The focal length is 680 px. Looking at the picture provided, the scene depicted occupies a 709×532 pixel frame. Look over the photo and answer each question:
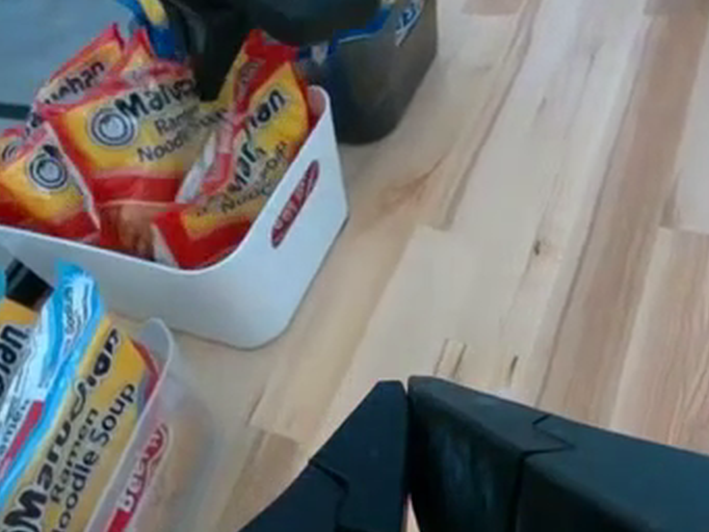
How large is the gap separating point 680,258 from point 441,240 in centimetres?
12.9

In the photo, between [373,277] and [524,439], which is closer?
[524,439]

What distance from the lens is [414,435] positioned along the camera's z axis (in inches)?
3.49

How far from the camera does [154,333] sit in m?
0.304

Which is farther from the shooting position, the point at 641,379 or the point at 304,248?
the point at 304,248

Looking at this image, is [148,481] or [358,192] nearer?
[148,481]

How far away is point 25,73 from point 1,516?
7.531 ft

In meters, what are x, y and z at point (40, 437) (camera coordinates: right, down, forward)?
(-0.116, 0.063, 0.242)

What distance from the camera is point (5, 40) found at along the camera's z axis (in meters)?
2.378

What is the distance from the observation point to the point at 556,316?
13.87 inches

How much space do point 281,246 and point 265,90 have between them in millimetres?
81

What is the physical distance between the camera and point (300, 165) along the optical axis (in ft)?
1.169

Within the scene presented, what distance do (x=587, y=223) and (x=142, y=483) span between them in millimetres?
273

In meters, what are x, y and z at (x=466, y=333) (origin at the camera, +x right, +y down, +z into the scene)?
(0.059, 0.036, 0.359)

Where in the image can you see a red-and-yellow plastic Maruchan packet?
(225, 146)

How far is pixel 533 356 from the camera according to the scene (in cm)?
34.1

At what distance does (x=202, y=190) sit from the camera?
346 millimetres

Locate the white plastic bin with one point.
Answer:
(273, 256)

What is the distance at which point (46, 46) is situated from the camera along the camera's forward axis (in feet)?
7.496
